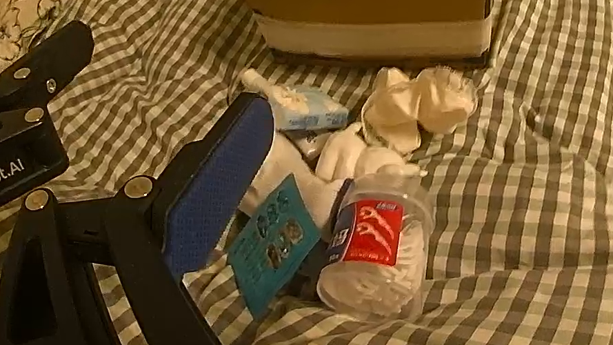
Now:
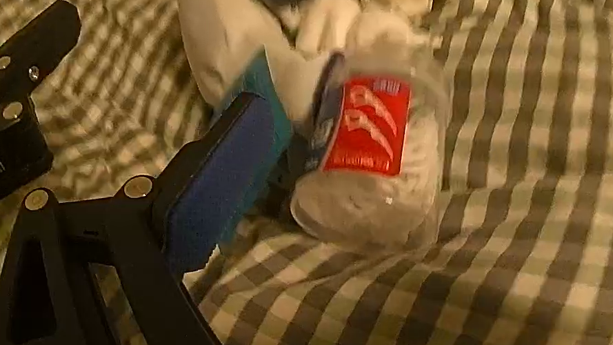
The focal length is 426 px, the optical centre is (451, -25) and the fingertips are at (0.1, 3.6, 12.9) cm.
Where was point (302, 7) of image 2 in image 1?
[317, 141]
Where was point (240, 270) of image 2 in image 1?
[276, 329]
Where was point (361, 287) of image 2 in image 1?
[368, 338]
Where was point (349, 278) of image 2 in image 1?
[358, 333]
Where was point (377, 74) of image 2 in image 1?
[379, 197]
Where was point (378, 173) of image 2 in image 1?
[380, 264]
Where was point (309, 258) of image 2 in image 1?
[328, 322]
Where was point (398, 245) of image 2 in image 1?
[394, 315]
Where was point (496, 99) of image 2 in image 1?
[468, 215]
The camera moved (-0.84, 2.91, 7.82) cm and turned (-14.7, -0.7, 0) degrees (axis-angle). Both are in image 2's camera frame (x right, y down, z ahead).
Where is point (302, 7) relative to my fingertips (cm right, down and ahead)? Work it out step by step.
In image 1: (317, 141)
Lens distortion: too large to triangulate
Depth by eye ≈ 26.4 cm
Right of the camera ≈ -9.7 cm
Down from the camera ≈ 2.1 cm
From the fingertips = (right, down, depth) − fingertips = (-9.7, 2.1, 26.4) − (0.1, 3.6, 12.9) = (-9.8, -1.5, 13.5) cm
Would closing now pinch that exact spot? no
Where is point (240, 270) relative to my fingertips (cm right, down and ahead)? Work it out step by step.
In image 1: (276, 329)
Lens distortion: too large to triangulate
Depth by eye ≈ 13.4 cm
Right of the camera ≈ -9.1 cm
Down from the camera ≈ 12.7 cm
From the fingertips = (right, down, depth) − fingertips = (-9.1, 12.7, 13.4) − (0.1, 3.6, 12.9) = (-9.2, 9.1, 0.5) cm
Would closing now pinch that exact spot? no
